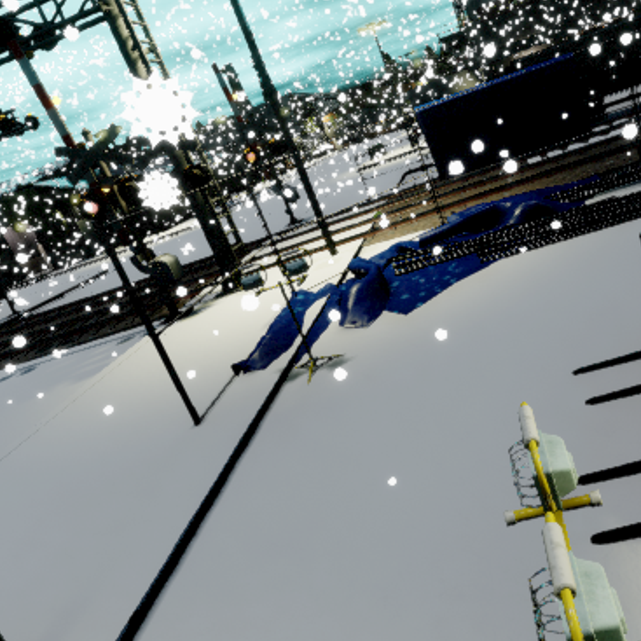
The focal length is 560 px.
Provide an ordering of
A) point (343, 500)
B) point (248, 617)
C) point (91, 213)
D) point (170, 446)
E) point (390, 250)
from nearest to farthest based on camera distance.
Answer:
point (248, 617), point (343, 500), point (170, 446), point (390, 250), point (91, 213)

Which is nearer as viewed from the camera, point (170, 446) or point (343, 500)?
point (343, 500)

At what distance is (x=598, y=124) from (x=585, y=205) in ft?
37.4

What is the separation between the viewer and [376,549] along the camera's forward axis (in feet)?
15.7

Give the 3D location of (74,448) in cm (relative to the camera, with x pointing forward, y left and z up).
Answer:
(960, 368, -191)

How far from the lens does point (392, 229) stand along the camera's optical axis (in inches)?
641

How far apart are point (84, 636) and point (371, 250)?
1162 centimetres

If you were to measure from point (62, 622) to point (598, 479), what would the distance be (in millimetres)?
4750

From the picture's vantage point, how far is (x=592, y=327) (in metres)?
6.53

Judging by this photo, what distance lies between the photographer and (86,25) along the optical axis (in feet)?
49.4

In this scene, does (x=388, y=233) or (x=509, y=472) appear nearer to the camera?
(x=509, y=472)

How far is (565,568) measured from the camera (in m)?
1.67

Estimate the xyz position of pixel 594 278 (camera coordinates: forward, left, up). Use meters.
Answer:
(7.82, -4.13, 0.62)

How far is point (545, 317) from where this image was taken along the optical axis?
7342mm

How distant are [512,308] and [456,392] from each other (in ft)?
7.27

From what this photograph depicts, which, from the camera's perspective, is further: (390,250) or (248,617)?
(390,250)

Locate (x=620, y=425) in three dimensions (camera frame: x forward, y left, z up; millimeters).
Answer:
(4772, -2723, -949)

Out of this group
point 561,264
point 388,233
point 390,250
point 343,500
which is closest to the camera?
point 343,500

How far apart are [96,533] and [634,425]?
5.70m

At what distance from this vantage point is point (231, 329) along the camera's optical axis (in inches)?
497

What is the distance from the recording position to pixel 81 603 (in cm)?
568

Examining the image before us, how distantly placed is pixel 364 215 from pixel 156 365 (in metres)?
10.9

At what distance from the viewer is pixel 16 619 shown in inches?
232
